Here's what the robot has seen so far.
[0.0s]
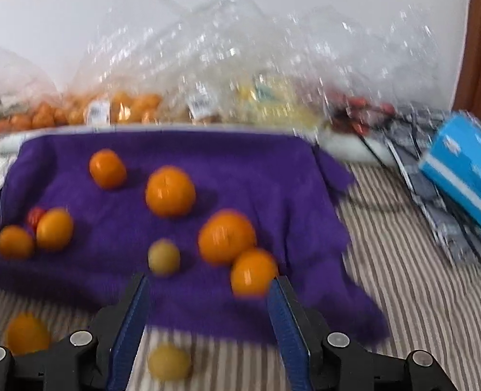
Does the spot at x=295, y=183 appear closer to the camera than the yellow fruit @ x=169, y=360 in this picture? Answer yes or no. no
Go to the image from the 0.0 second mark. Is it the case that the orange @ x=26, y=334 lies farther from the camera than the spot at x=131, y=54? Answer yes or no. no
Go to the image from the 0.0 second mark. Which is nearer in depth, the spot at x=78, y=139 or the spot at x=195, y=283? the spot at x=195, y=283
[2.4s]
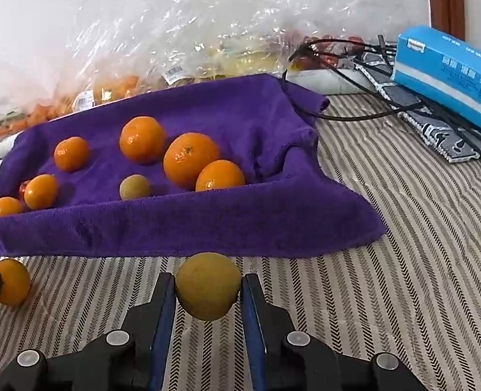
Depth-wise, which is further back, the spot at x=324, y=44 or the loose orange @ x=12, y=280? the spot at x=324, y=44
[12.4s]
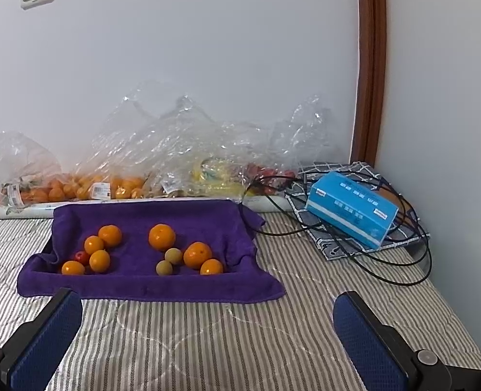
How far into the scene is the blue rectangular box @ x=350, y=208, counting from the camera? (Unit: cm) 47.8 cm
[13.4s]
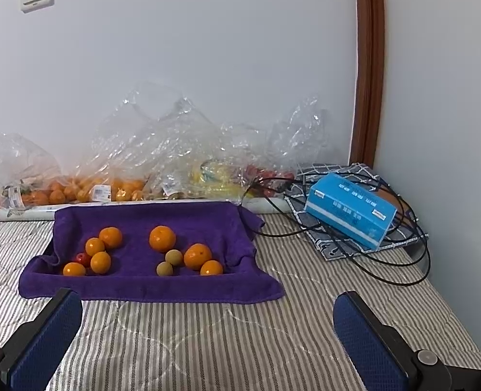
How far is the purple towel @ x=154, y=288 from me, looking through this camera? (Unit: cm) 37.7 cm
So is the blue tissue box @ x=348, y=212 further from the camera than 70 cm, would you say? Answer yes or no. no
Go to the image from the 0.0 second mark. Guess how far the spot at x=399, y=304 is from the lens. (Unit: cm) 20.0 cm
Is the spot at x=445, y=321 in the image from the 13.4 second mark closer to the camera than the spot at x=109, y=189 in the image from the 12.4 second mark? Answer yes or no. yes
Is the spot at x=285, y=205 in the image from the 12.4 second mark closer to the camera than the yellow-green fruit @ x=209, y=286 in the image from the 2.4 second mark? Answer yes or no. no
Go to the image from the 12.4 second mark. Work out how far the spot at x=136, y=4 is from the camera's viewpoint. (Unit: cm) 52.0 cm
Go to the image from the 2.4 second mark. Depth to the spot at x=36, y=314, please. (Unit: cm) 15.4 cm
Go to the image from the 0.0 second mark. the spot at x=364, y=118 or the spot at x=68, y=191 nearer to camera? the spot at x=68, y=191
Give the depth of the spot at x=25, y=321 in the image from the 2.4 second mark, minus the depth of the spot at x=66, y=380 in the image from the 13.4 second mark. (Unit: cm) -10.2 cm
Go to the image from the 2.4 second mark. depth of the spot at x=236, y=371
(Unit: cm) 12.1 cm
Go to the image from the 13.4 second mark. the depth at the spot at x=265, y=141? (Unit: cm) 61.7 cm
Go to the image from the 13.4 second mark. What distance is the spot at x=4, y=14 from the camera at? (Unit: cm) 44.2 cm
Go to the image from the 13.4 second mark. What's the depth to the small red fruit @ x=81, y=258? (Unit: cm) 41.9 cm
